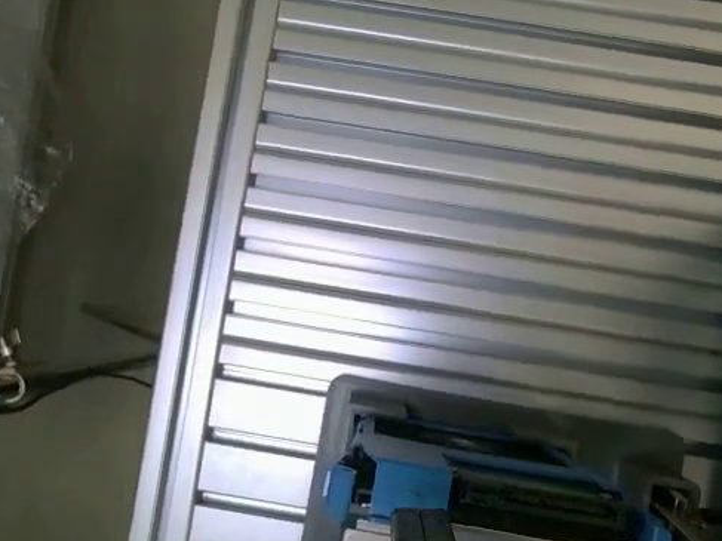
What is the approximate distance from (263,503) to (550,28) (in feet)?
1.129

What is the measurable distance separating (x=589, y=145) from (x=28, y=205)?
3.575 feet

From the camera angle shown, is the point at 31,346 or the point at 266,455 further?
the point at 31,346

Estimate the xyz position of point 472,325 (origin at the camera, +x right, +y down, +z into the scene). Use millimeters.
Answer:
(68, 34, 353)

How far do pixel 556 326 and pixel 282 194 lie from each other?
18.7 cm

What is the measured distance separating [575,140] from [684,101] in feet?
0.232

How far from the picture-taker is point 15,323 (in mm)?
1238

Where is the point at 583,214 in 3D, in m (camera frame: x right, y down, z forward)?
(0.136, -0.034, 0.355)

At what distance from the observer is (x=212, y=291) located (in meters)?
0.364

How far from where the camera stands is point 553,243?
0.355 metres

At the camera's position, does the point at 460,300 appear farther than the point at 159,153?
No

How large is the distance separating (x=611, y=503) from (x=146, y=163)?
121.4 centimetres

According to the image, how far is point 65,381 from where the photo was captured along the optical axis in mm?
479

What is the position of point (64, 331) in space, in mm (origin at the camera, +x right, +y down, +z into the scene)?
(-623, 128, 1228)

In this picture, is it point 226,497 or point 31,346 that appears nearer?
point 226,497

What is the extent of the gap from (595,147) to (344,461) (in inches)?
10.21

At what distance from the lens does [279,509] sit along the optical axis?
35.1 centimetres

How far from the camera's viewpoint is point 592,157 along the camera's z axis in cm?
35.8

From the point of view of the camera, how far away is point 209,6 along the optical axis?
126.5 centimetres

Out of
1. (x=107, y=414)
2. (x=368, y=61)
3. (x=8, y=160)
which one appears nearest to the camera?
(x=368, y=61)

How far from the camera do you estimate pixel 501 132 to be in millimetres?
363

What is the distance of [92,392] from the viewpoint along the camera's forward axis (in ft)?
3.982

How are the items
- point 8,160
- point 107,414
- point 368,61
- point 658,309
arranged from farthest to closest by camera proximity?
point 107,414, point 8,160, point 368,61, point 658,309
